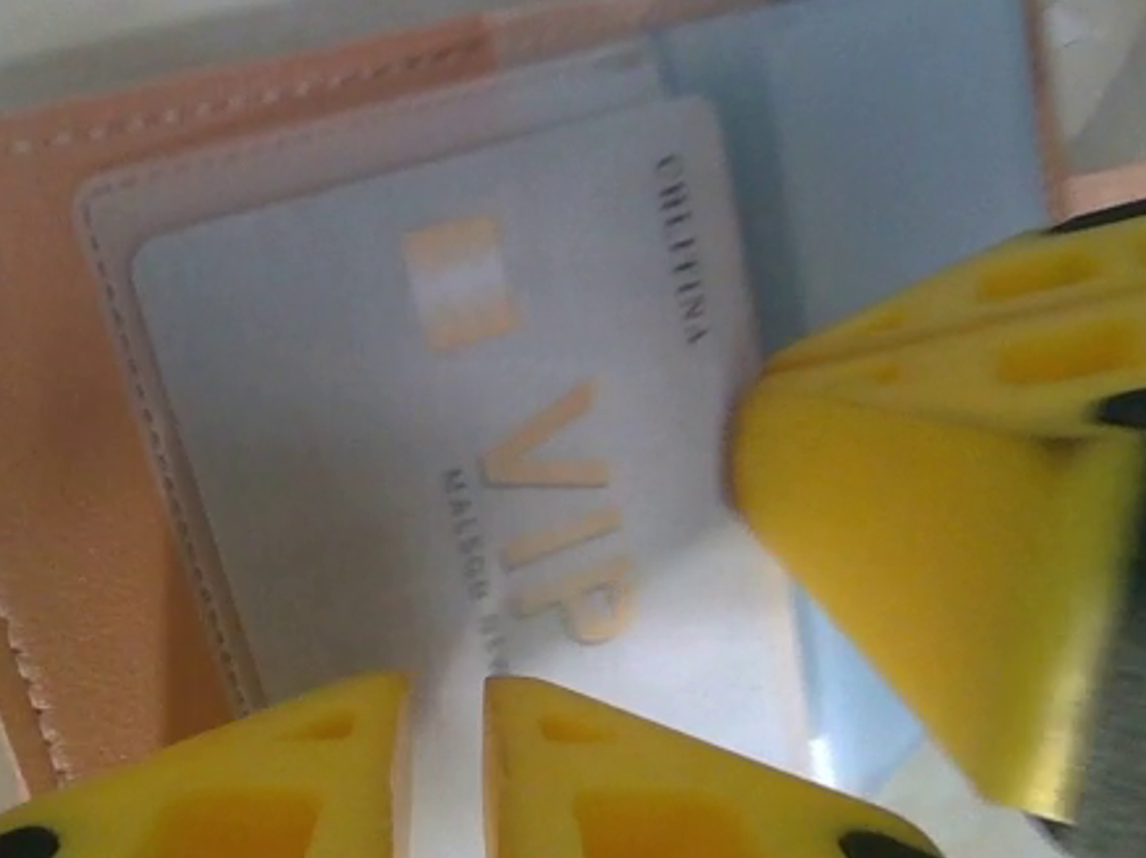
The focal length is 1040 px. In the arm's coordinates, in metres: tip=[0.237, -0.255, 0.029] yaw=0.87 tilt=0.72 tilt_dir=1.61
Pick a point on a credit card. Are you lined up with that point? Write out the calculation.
Credit card: pixel (483, 423)
Going straight down, the gripper lands at: (418, 709)
Offset right in the picture ≈ 0.006 m
Offset up in the picture ≈ 0.027 m
Picture right, in the arm's axes = (cos(yaw), sin(yaw)) = (cos(0.87), sin(0.87)) = (0.645, 0.764)
Picture up, in the arm's axes = (-sin(yaw), cos(yaw)) = (-0.764, 0.645)
Move = offset right × picture right + offset up × picture up = 0.006 × (0.645, 0.764) + 0.027 × (-0.764, 0.645) = (-0.017, 0.022) m
Target = tip + move = (0.237, -0.255) + (-0.017, 0.022) = (0.220, -0.233) m
Distance to move = √((-0.017)² + 0.022²) = 0.028 m
Lined up (within 0.02 m)? 0.028 ≥ 0.02, so no
